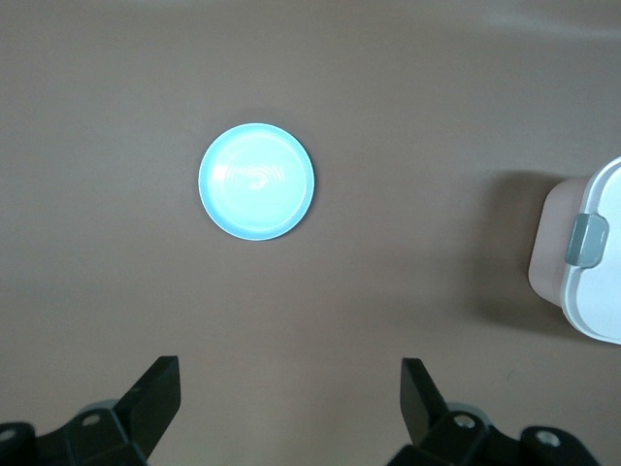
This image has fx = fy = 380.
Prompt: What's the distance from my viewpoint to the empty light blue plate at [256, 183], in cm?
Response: 61.2cm.

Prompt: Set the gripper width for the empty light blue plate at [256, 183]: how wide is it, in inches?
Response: 7.4in.

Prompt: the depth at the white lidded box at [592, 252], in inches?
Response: 17.9in.

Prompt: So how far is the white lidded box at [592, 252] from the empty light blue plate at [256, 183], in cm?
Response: 47.2cm.

